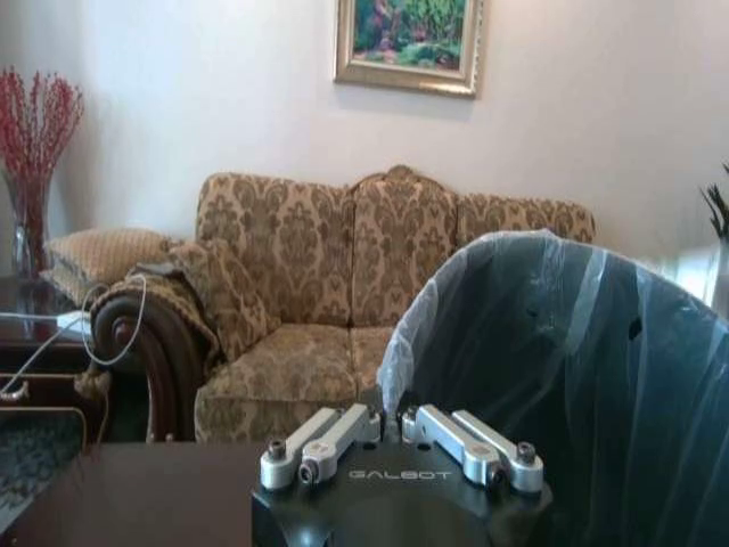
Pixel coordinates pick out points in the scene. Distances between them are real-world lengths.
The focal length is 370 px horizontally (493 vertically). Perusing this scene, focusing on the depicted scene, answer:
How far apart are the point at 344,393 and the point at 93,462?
694 millimetres

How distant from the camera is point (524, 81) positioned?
7.047ft

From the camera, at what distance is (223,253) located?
149.3 cm

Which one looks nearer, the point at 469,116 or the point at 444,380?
the point at 444,380

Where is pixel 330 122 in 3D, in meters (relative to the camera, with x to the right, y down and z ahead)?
(-0.223, -0.630, 2.055)

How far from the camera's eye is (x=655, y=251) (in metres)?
2.348

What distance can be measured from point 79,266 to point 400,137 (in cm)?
158.7

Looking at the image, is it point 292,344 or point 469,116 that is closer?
point 292,344

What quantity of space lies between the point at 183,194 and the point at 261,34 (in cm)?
76.4

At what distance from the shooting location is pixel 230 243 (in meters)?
1.735

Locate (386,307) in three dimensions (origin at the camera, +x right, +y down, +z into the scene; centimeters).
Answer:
(7.7, 12.1, 182.8)

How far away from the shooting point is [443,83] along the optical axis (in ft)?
6.850

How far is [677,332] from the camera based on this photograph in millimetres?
223

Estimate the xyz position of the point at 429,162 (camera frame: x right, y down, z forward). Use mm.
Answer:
(340, -484, 2140)

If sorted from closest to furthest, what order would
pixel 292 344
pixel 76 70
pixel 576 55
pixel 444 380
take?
pixel 444 380, pixel 292 344, pixel 76 70, pixel 576 55

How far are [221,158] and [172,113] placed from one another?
0.300m

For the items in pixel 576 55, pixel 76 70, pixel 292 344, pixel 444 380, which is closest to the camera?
pixel 444 380

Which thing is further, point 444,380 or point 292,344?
point 292,344

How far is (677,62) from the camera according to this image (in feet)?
7.319

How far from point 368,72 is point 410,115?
0.293 metres

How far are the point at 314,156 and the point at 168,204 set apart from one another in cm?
82.0

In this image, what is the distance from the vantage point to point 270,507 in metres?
0.129

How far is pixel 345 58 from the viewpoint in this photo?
2013 millimetres
